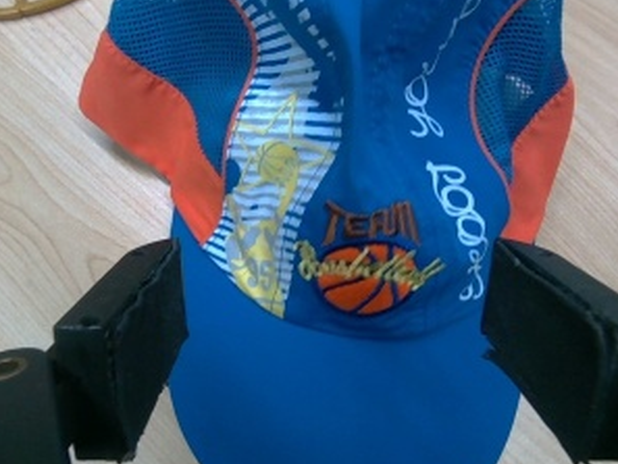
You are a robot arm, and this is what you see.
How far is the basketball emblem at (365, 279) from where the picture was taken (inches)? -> approximately 5.4in
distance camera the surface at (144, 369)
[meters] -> approximately 0.076m
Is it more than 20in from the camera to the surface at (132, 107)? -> nope
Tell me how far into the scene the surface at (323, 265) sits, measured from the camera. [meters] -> approximately 0.137m
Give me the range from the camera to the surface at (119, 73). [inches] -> approximately 6.7in
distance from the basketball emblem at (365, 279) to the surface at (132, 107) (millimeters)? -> approximately 117mm
